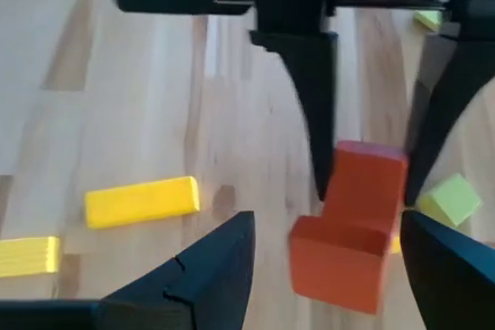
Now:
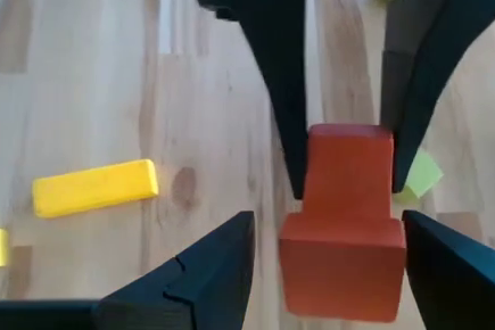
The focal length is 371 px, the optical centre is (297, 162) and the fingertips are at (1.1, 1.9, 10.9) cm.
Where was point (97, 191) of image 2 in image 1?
[143, 205]
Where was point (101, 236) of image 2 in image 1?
[145, 247]
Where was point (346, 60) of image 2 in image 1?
[384, 84]
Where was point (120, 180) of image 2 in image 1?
[164, 195]
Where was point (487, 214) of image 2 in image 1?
out of view
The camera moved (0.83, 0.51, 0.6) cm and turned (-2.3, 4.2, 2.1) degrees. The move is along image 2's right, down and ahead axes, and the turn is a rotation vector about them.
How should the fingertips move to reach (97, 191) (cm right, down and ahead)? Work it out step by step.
In image 1: (143, 205)
Lens distortion: small, but there's too little parallax to triangulate reliably
Estimated depth ≈ 24.8 cm
Right of the camera = (x - centre x) × depth / focal length = (97 - 297) × 24.8 / 371 = -13.4 cm
Down from the camera = (y - centre y) × depth / focal length = (191 - 162) × 24.8 / 371 = 1.9 cm
Offset = (right, down, depth) - fingertips = (-13.4, 1.9, 24.8) - (1.1, 1.9, 10.9) = (-14.5, 0.0, 13.9) cm
Is that point where the fingertips would close? no
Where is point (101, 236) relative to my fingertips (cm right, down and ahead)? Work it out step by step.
In image 1: (145, 247)
Lens distortion: small
Without the rotation = (145, 247) rotated by (2.3, -4.2, -2.1) degrees = (117, 240)
Parallax in x = 117 - 101 = 16 px
Pixels from centre = 117 - 297 = -180 px
Depth = (focal length × move right - pixels from centre × move ahead) / parallax = (371 × 0.83 - (-180) × 0.6) / 16 = (307.93 - (-108)) / 16 = 415.93 / 16 = 26.0 cm
Right of the camera ≈ -13.9 cm
Down from the camera ≈ 5.2 cm
Offset = (right, down, depth) - fingertips = (-13.9, 5.2, 26.0) - (1.1, 1.9, 10.9) = (-15.0, 3.3, 15.1) cm
Is that point where the fingertips would close? no
